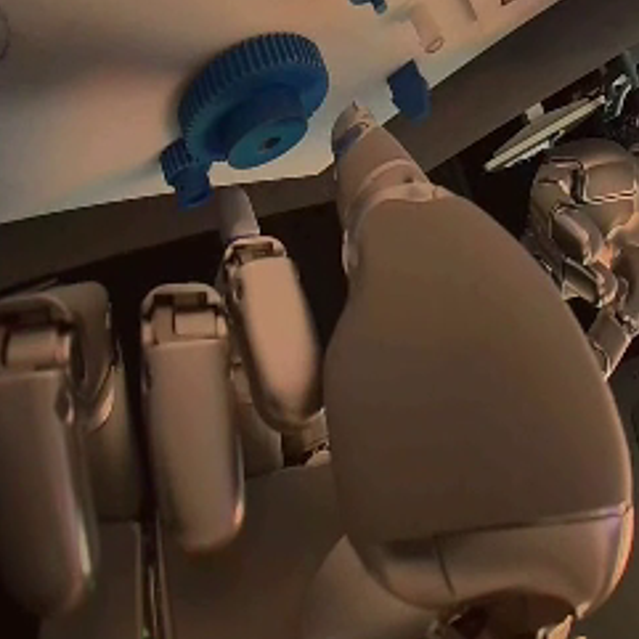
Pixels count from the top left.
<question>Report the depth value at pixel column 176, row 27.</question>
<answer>8.2 centimeters</answer>
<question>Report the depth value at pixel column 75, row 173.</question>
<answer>12.0 centimeters</answer>
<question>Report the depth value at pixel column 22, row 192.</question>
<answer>10.8 centimeters</answer>
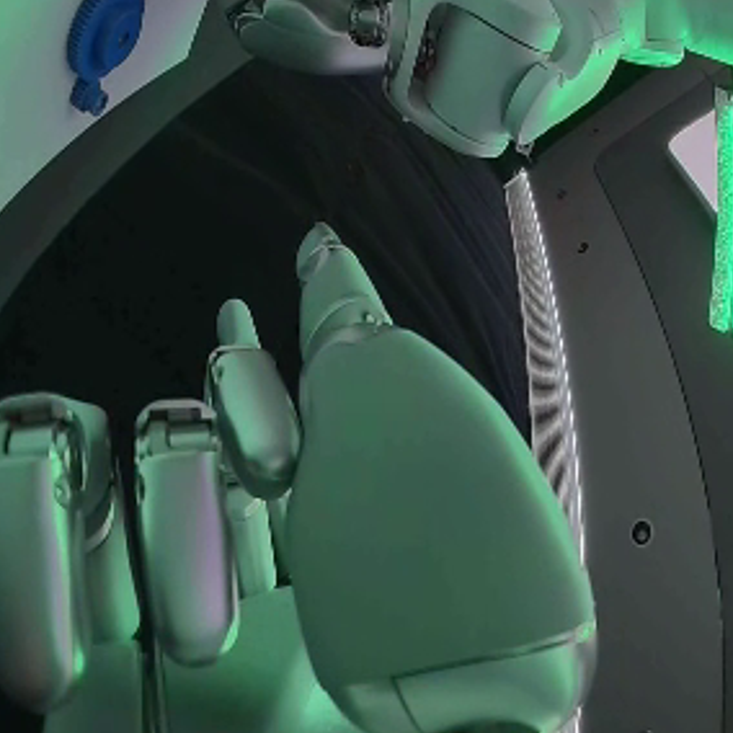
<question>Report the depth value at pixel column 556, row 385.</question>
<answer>164.1 centimeters</answer>
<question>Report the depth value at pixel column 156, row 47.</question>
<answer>21.9 centimeters</answer>
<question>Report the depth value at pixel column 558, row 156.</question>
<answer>252.7 centimeters</answer>
